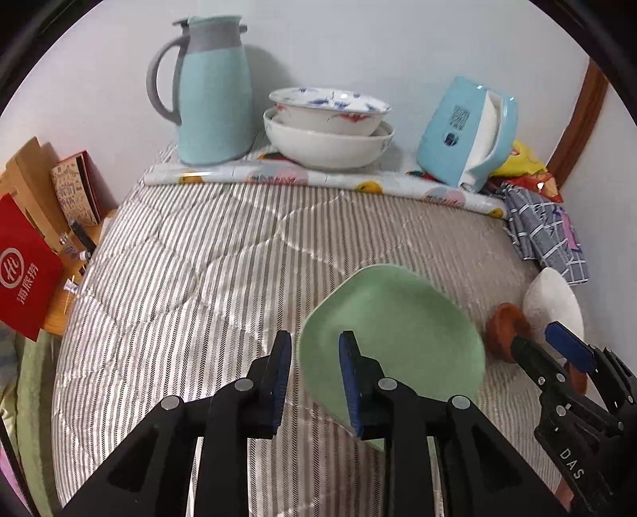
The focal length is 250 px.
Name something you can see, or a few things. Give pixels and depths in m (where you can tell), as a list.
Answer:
- light blue thermos jug (213, 92): 0.238 m
- fruit-print mat (319, 181): 0.308 m
- red bag (24, 275)

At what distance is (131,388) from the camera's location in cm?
15.6

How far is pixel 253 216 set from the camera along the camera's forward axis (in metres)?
0.279

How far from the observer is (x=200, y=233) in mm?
257

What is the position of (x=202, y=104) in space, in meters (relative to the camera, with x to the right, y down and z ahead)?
(-0.154, -0.236, 0.247)

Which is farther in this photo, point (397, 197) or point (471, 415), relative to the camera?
point (397, 197)

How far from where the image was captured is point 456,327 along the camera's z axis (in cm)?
19.2

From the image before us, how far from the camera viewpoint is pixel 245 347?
0.642 ft

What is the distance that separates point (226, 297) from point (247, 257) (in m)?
0.049

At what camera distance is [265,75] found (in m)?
0.322

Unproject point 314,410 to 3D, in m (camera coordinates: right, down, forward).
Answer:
(0.000, 0.105, 0.173)

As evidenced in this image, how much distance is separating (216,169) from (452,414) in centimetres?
35.4

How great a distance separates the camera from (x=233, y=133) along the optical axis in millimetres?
308

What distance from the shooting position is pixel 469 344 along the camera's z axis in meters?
0.181

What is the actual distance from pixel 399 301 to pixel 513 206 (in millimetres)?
323

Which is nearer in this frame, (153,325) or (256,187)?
(153,325)

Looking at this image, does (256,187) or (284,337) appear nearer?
(284,337)

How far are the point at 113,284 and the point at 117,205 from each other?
19.96 inches
